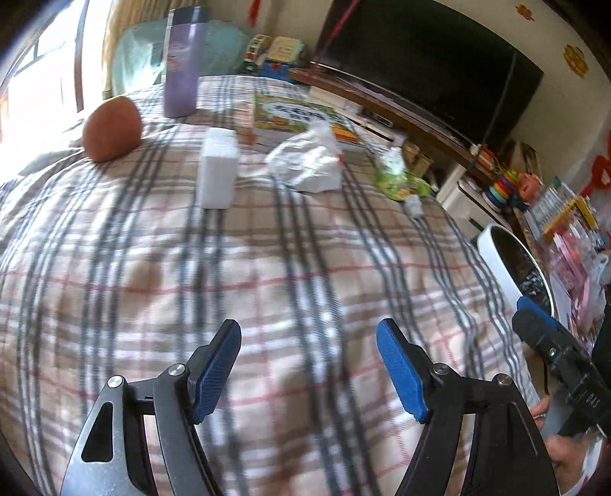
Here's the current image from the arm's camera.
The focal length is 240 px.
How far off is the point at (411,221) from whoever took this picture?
262 mm
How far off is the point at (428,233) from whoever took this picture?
257 mm
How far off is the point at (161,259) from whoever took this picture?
151 mm
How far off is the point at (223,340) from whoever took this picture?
91 mm
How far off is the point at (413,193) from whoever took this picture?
271 mm
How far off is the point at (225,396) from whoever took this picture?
114 mm
